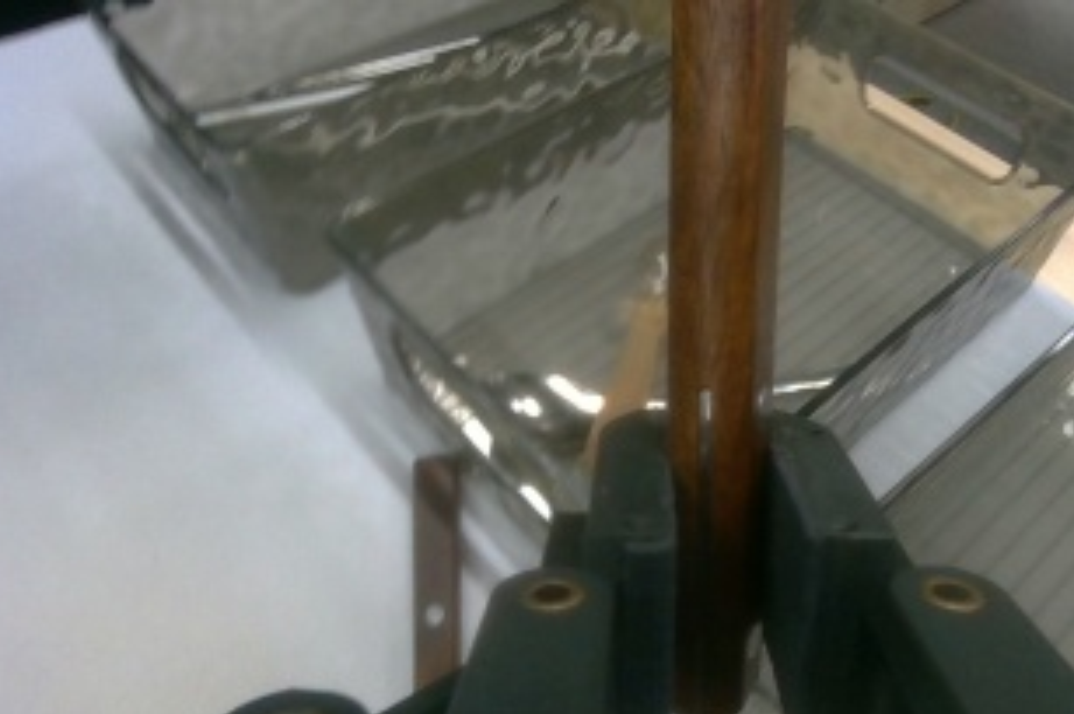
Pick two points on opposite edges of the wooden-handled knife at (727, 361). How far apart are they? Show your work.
True size ≈ 1.2 cm
Endpoints: (669, 360), (771, 362)
Size in the image = √((771 - 669)² + (362 - 360)²) = 102 px
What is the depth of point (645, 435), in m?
0.10
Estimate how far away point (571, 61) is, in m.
0.34
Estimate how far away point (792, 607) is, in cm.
7.8
